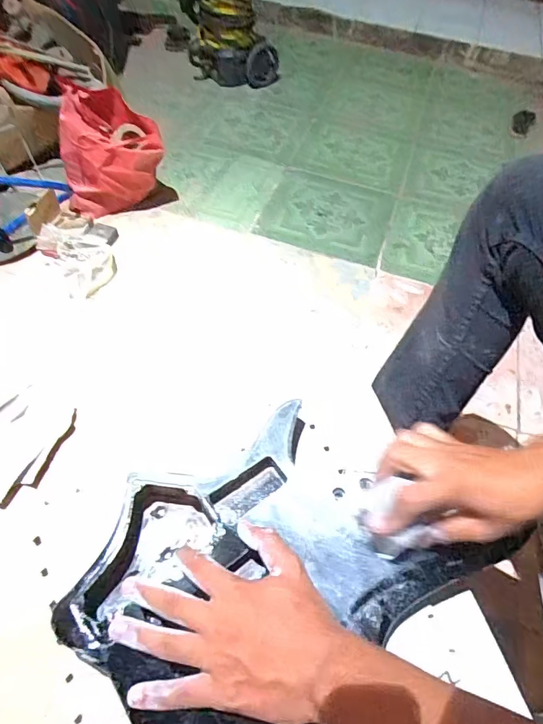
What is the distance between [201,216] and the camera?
1.343m

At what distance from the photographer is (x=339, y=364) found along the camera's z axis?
108.7 cm

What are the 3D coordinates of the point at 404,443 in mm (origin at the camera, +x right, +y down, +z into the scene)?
(118, 73, 397)

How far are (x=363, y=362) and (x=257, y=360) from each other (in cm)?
26.0

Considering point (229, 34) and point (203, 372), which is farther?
point (229, 34)

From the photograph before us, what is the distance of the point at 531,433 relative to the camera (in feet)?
3.231

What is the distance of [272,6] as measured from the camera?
208.0cm

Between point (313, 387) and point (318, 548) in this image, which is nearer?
point (318, 548)

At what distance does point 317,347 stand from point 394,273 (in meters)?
0.362

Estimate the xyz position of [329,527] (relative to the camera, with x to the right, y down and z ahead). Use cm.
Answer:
(5.3, 15.1, 40.4)

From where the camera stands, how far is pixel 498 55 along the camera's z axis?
1.978m

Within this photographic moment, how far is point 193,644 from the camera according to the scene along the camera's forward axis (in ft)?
1.079

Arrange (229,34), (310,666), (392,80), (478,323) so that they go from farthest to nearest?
(392,80), (229,34), (478,323), (310,666)

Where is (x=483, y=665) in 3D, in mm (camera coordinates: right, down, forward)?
(184, 264, 386)

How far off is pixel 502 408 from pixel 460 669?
75.5 centimetres

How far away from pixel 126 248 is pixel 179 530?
3.210ft

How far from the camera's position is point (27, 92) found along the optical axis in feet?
3.947

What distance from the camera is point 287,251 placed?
126.9cm

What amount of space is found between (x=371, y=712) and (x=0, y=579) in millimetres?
338

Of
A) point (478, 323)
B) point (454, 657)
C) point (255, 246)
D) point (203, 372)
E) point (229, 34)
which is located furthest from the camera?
point (229, 34)

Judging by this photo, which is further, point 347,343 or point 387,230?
point 387,230

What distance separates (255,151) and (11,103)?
746mm

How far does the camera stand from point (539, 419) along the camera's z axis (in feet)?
3.304
